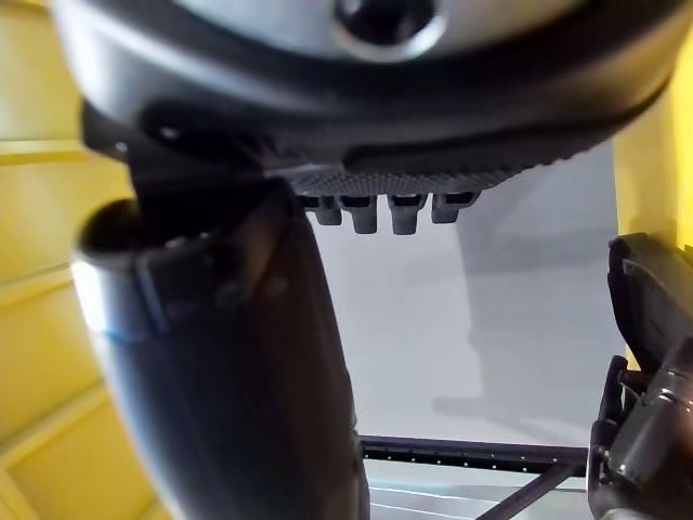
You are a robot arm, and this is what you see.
Q1. If you stretched a string from pixel (505, 65) straight to pixel (345, 498), how long would it be? Measure in inches. Round it.
A1. 4 inches

Q2. Depth of pixel (416, 86) from the viewer? Measure in inches. Round it.
A2. 2 inches

Q3. For the log: distance between pixel (169, 369) and pixel (416, 86)? Measure in inches. Round it.
A3. 2 inches

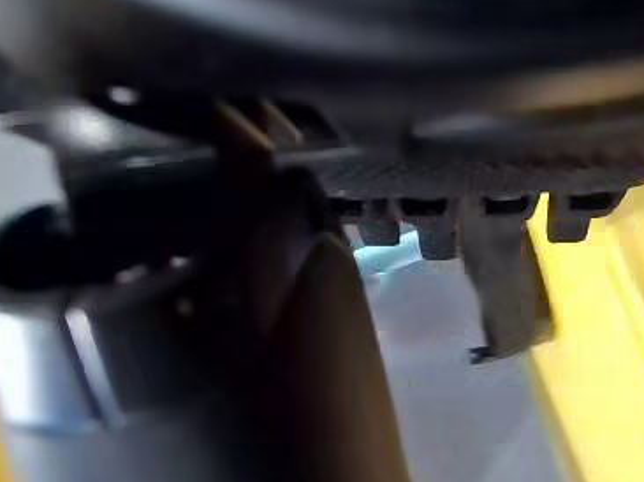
Q4. If you stretched a string from pixel (284, 148) straight to pixel (182, 350), how long would it be? Measure in inches. Round it.
A4. 1 inch

Q5. Depth of pixel (132, 9) from the viewer? Measure in inches. Round it.
A5. 2 inches

Q6. For the log: distance between pixel (132, 9) and pixel (398, 27)? Measure in inches. Round it.
A6. 1 inch

